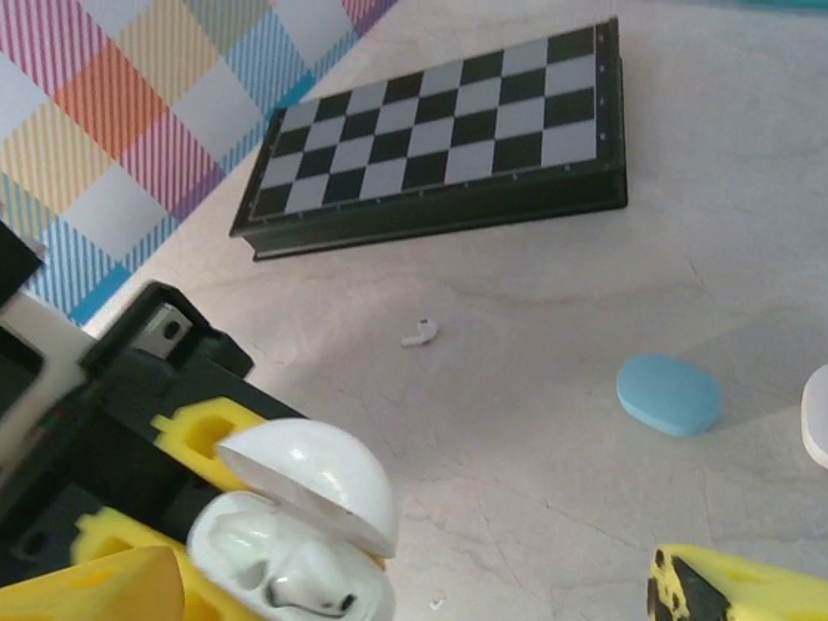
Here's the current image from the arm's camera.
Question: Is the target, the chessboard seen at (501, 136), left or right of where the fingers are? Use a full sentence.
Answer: To grasp the chessboard, the jaws have to slide right.

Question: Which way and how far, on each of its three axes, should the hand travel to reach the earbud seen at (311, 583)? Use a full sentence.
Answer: Your fingertips get to the earbud seen at (311, 583) if you move the hand 20 millimeters to the left, 21 millimeters down and 18 millimeters forward.

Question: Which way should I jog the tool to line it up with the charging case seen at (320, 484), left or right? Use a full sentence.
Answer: The side of the gripper that the charging case seen at (320, 484) is on is the left.

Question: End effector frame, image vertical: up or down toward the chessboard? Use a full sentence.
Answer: For the fingers to point right at the chessboard, the wrist-cam view says move up.

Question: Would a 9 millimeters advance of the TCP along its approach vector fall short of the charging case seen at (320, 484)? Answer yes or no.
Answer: yes

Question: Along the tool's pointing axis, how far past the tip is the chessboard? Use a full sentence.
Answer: The remaining forward travel before the fingers are even with the chessboard is 443 millimeters.

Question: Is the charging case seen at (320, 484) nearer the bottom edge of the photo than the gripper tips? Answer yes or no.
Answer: No.

